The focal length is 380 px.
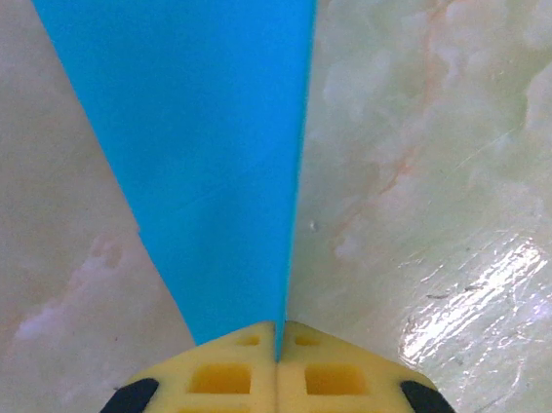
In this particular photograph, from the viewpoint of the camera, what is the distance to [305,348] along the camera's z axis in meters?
0.077

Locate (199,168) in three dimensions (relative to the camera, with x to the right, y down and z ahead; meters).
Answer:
(-0.021, -0.010, 0.102)

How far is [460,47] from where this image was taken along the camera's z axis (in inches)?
3.83

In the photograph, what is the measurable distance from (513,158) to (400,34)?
43mm

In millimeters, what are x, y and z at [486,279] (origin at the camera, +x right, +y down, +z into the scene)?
(55, 19, 100)

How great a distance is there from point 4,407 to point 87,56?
0.345 ft

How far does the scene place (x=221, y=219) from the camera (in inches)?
4.03

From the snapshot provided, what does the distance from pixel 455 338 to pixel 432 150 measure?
5.0 cm

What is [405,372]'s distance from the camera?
6.8 centimetres

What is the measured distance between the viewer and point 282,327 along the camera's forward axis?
0.086 metres

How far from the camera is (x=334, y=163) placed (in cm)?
10.1

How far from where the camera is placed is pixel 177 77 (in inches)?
3.98

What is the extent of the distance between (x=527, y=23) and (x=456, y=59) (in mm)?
19

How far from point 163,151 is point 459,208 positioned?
0.080m

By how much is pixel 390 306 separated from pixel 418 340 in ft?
0.039

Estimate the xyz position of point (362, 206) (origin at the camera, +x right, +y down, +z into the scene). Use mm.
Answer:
(23, 0, 101)

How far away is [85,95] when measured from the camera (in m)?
0.105

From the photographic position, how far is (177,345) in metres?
0.108
